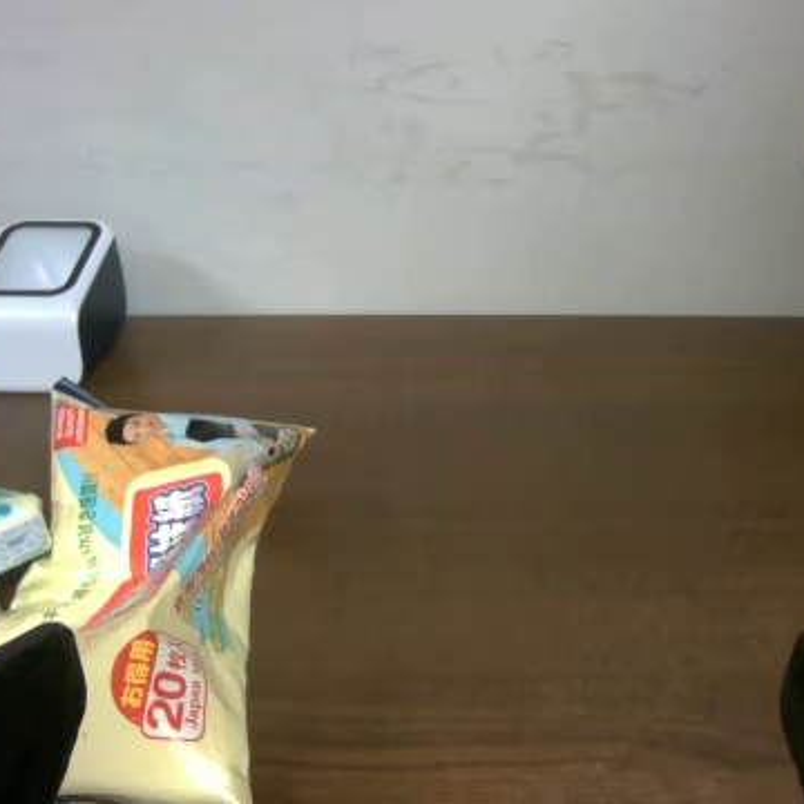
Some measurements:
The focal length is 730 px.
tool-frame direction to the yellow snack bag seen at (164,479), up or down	down
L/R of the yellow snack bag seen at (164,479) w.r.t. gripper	left
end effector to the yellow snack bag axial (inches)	9
